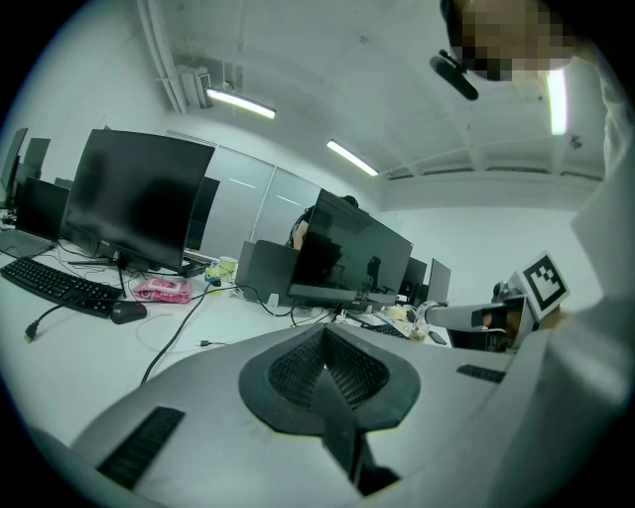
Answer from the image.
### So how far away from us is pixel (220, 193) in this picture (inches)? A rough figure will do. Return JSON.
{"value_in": 91}

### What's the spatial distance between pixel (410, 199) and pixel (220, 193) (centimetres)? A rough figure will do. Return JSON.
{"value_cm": 408}

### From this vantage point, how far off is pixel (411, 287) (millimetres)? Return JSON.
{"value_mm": 1250}

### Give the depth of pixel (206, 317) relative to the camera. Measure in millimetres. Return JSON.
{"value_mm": 342}

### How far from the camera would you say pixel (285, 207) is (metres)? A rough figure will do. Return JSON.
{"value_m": 2.90}

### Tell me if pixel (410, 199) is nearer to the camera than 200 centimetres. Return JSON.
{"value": false}

